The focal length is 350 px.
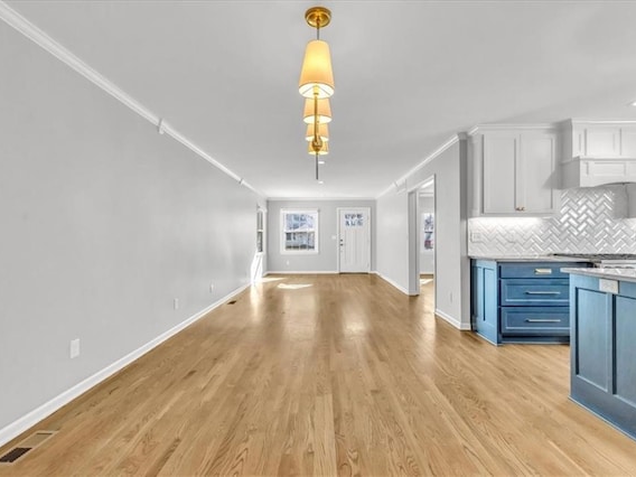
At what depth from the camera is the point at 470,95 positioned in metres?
3.13

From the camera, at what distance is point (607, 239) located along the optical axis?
163 inches

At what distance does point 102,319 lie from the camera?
2722 millimetres

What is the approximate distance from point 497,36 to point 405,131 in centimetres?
191

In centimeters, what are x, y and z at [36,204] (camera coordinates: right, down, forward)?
(-172, -21, 211)

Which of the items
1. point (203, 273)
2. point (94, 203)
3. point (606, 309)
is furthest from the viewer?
point (203, 273)

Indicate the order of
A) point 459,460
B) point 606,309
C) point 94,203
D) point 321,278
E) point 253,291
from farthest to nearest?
point 321,278 > point 253,291 > point 94,203 > point 606,309 > point 459,460

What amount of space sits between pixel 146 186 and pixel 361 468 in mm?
3061

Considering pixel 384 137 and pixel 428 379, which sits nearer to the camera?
pixel 428 379

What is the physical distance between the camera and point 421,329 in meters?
4.24

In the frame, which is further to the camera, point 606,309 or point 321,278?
point 321,278

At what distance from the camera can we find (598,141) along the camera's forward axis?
12.6 feet

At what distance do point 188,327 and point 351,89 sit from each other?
3.35 meters

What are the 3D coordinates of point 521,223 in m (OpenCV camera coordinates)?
(2.45, -0.18, 4.18)

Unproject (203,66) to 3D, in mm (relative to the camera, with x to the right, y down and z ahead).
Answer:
(-855, -1279, 2567)

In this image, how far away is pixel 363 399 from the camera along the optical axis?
2.41m

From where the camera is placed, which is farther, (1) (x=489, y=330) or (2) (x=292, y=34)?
(1) (x=489, y=330)

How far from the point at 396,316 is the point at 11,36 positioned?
4.73m

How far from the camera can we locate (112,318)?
2.85 metres

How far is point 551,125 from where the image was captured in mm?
3959

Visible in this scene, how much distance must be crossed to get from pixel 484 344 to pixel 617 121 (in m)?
2.84

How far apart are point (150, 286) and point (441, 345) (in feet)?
10.00

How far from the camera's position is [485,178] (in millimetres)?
4007
